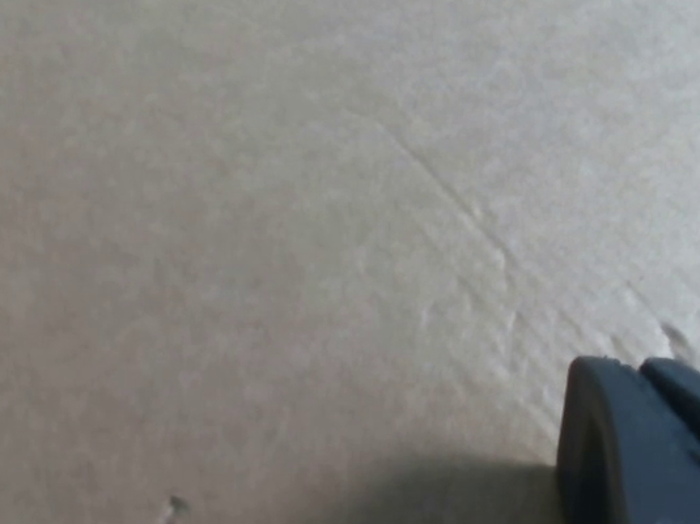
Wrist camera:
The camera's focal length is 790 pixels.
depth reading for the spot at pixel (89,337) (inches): 6
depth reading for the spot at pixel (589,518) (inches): 4
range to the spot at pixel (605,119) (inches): 8
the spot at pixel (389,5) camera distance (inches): 9
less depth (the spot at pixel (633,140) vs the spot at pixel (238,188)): spot at pixel (238,188)
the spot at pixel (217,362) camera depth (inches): 6
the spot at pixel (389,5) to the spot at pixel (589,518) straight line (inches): 6
